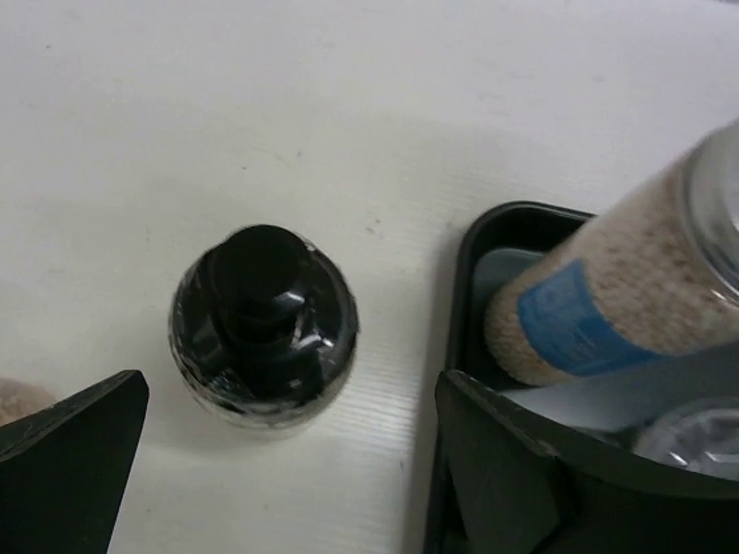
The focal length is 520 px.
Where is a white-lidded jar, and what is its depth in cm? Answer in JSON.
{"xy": [640, 288], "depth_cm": 15.9}
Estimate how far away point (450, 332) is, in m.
0.248
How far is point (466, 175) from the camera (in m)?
0.293
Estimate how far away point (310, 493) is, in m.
0.246
